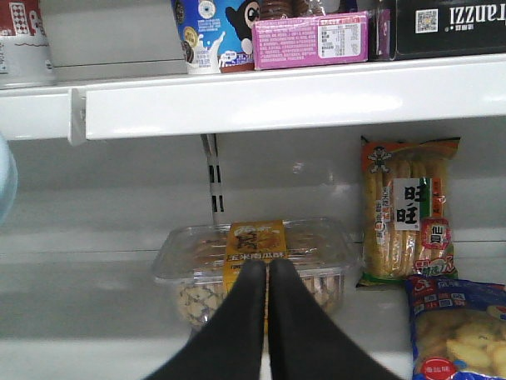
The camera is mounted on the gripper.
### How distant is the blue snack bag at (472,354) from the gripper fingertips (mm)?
348 millimeters, roughly.

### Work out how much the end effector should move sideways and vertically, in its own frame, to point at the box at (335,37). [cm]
It's 5.5 centimeters right and 6.3 centimeters up in the gripper's frame.

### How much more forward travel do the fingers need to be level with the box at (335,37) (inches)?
8.8 inches forward.

